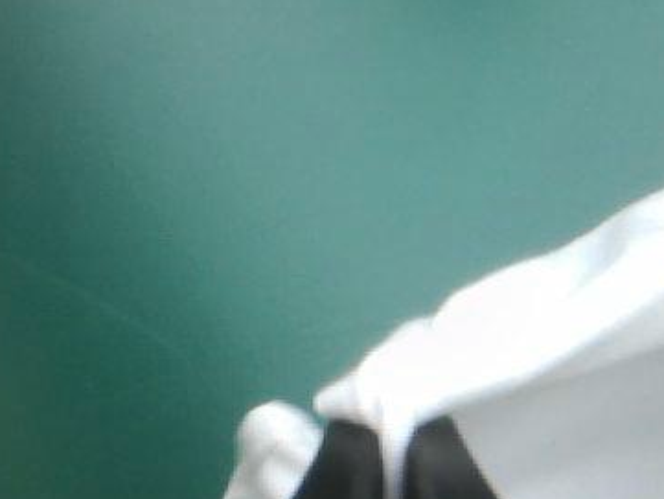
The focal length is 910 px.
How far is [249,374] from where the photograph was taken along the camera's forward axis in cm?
43.2

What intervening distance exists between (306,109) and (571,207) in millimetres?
147

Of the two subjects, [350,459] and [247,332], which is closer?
[350,459]

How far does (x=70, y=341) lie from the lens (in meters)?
0.448

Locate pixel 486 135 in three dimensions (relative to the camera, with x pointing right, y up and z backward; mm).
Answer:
(80, 59, -465)

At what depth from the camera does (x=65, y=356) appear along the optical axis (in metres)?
0.445

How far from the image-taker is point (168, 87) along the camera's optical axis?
0.497 metres

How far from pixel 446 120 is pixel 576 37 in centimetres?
8.6

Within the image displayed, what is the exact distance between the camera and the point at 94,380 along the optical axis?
440mm

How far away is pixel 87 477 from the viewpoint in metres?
0.423

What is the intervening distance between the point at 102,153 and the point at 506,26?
0.742ft

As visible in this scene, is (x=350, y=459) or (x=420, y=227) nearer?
(x=350, y=459)

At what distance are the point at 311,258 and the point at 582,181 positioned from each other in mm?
141

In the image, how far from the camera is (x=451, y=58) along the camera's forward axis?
485 mm

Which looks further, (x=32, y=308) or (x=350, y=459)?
(x=32, y=308)

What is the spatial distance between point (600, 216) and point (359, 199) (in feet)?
0.394

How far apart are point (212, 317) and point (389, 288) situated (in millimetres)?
87

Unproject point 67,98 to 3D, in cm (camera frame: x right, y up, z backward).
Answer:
(-14.2, 8.1, -50.0)

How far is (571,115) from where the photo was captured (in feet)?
1.524

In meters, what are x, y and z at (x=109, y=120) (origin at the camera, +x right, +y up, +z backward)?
(-0.118, 0.069, -0.493)

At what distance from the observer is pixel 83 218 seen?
472 millimetres
